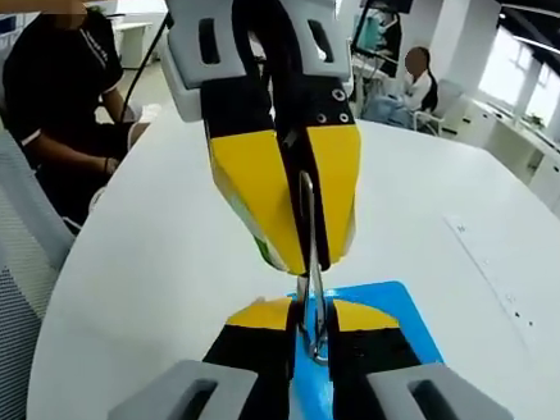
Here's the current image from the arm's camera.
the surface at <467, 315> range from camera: 27.3 cm
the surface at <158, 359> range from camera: 19.8 cm
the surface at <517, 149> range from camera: 212.6 cm
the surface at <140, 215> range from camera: 32.5 cm
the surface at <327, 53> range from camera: 9.7 cm
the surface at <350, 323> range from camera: 8.8 cm
